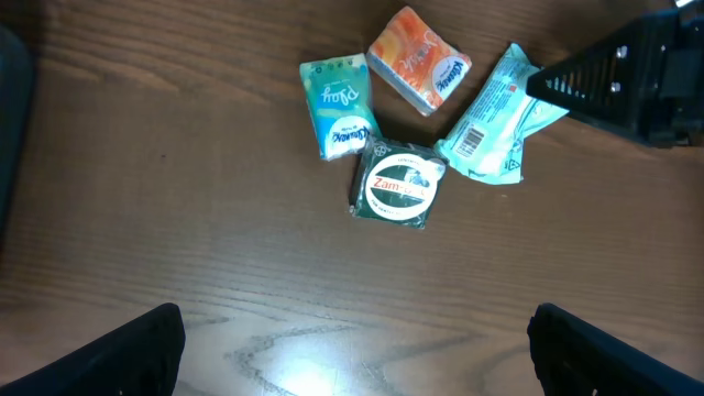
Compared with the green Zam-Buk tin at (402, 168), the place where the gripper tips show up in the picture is lower.
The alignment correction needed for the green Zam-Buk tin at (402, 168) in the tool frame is 36 mm right and 28 mm down.
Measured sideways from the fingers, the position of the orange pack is 55 mm right.
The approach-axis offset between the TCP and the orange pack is 232 mm.
